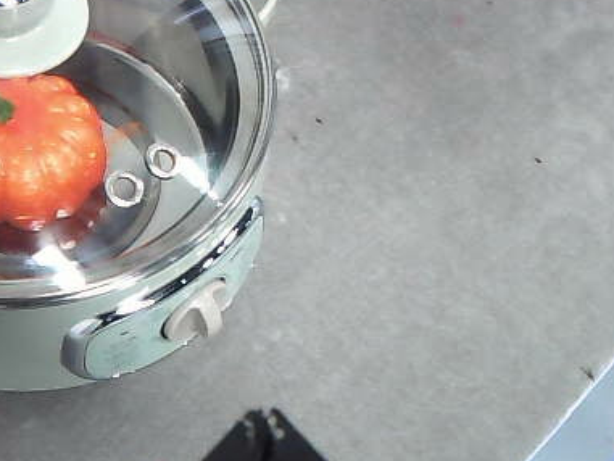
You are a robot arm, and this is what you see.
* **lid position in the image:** column 2, row 107
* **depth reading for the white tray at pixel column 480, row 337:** No white tray in view.
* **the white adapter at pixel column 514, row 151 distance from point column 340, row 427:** No white adapter visible.
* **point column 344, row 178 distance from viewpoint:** 513 mm.
